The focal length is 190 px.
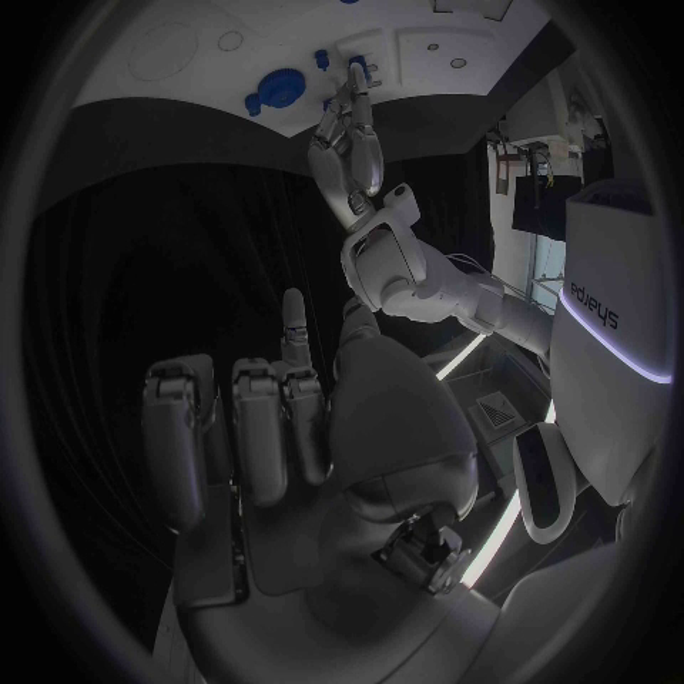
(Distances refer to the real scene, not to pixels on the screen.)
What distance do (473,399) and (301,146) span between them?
306.8cm

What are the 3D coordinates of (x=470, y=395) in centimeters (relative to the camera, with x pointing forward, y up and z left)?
(240.0, -65.2, -196.7)

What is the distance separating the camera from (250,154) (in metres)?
0.311

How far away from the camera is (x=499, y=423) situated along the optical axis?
2.028m

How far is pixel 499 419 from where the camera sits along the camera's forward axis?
2058mm

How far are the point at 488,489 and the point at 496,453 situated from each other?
38.9cm

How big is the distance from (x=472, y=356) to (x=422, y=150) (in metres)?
3.183

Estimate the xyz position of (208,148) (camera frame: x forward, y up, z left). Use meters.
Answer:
(0.222, 0.264, 0.222)

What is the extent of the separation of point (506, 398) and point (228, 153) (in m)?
3.476

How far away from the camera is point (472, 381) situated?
2.511 m

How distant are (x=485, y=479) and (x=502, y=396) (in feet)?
3.388

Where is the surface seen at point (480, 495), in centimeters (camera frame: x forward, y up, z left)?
(171.3, -155.7, -179.5)

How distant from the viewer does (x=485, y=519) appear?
150.7cm

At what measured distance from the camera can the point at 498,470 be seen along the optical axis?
1.730 metres

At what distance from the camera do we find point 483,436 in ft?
6.667

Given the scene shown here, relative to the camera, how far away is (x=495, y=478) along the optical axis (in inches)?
68.83

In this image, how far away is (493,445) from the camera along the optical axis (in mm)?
1914
